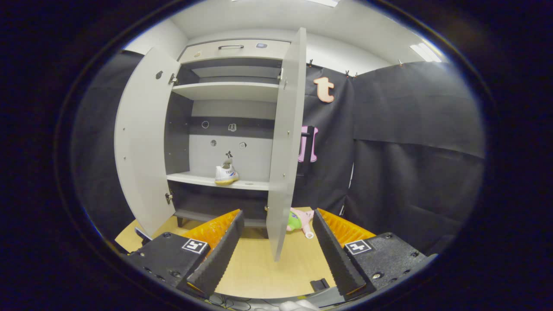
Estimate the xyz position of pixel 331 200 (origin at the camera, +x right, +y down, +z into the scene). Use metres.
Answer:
(0.511, 0.444, 1.177)

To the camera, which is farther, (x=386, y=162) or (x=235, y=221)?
(x=386, y=162)

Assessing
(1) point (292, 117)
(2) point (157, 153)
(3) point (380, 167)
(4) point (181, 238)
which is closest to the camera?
(4) point (181, 238)

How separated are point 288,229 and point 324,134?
32.82 inches

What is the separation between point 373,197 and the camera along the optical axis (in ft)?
2.866

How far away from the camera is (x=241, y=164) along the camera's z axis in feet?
2.526

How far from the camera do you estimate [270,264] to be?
1.317 ft

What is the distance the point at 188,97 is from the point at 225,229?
742 mm

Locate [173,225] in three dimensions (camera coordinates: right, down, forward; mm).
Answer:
(-559, 405, 503)

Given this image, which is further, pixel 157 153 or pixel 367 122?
pixel 367 122

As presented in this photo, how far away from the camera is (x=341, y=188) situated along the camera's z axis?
3.801ft

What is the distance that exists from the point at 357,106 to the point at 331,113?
28.7 cm

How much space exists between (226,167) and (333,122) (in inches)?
36.58

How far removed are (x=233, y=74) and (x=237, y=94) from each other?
0.207 metres

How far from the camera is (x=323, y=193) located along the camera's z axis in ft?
3.790

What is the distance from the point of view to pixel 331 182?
3.748 feet

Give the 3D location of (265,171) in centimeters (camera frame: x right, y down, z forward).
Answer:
(-6.6, 8.2, 79.8)

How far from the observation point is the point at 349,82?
1.002 meters

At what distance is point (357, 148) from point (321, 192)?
542mm

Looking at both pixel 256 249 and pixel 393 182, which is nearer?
pixel 256 249

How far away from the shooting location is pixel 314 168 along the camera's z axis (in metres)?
1.105

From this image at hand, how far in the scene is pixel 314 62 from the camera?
0.950 meters

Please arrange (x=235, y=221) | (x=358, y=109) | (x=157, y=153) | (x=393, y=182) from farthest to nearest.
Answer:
1. (x=358, y=109)
2. (x=393, y=182)
3. (x=157, y=153)
4. (x=235, y=221)
